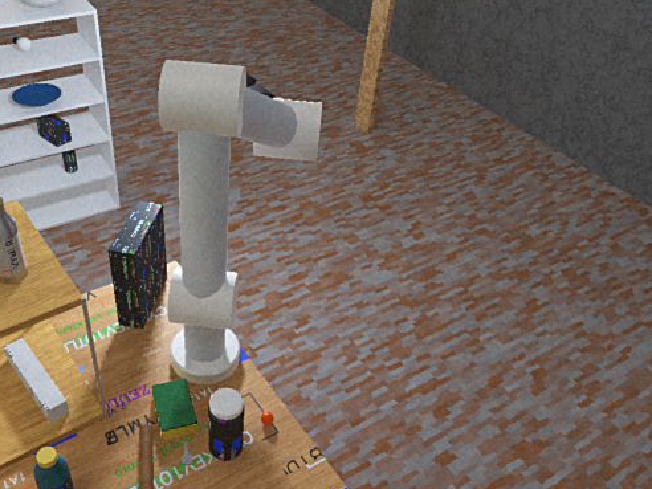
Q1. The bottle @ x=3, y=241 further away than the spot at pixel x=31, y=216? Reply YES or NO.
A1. NO

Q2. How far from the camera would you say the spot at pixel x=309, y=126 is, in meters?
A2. 1.16

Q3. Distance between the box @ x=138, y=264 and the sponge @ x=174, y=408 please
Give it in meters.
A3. 0.29

